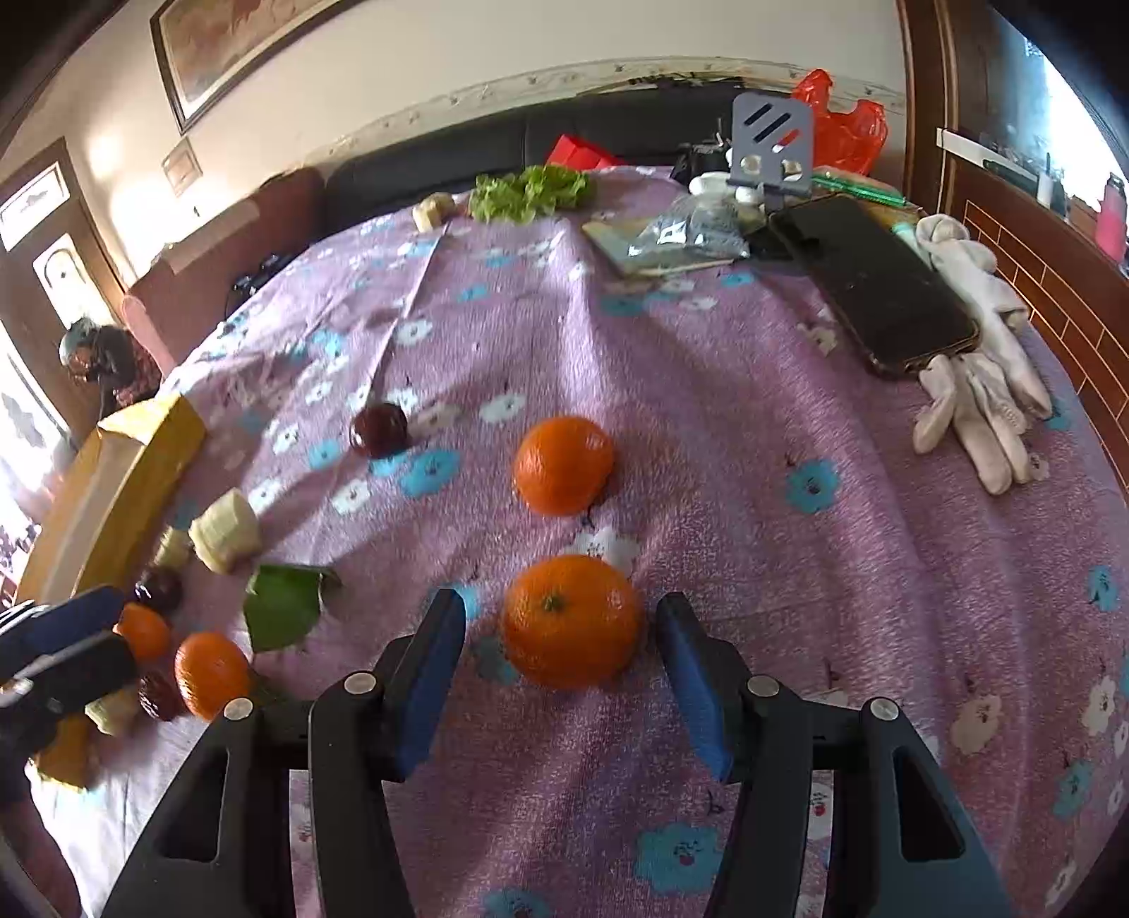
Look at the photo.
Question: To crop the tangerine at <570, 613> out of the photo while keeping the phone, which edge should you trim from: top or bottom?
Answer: bottom

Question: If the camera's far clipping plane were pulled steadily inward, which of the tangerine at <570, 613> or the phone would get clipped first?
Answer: the phone

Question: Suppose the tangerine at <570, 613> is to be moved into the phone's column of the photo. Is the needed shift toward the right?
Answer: yes

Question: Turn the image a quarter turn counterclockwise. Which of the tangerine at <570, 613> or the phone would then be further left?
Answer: the phone

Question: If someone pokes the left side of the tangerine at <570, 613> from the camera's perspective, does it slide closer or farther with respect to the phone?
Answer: closer

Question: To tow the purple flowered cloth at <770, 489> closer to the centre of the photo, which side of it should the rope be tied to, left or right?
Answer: left

